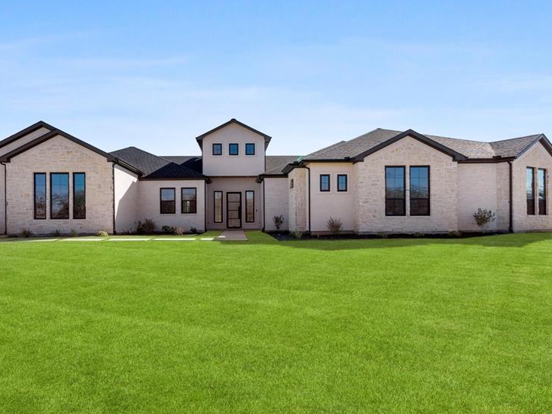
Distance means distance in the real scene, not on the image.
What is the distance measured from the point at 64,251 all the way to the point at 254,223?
58.3 feet

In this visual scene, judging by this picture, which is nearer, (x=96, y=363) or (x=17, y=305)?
(x=96, y=363)

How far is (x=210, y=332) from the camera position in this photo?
6.07 meters

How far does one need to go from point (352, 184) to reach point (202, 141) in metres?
11.6

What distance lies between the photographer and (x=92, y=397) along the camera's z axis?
160 inches

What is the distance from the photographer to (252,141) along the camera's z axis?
31.5m

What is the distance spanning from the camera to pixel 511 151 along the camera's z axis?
26483 mm

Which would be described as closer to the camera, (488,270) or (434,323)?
(434,323)

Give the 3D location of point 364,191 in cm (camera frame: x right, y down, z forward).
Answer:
(445, -76, 2381)

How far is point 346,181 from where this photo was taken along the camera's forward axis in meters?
24.7

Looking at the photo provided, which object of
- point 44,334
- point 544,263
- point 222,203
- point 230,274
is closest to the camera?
point 44,334

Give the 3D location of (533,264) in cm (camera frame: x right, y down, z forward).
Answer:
(687, 156, 1290)

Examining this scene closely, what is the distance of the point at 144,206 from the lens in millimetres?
28045

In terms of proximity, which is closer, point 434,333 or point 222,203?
point 434,333

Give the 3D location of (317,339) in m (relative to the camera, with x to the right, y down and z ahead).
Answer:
(0.52, 1.70, 5.86)

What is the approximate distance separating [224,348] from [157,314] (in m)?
1.96

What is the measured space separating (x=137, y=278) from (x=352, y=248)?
9424 millimetres

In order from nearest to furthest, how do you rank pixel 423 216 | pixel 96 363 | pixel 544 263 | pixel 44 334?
1. pixel 96 363
2. pixel 44 334
3. pixel 544 263
4. pixel 423 216

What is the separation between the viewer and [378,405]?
4087mm

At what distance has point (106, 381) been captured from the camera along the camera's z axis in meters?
4.42

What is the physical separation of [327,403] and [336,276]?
6447 mm

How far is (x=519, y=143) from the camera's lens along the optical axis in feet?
89.6

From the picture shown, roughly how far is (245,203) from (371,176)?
10.8 metres
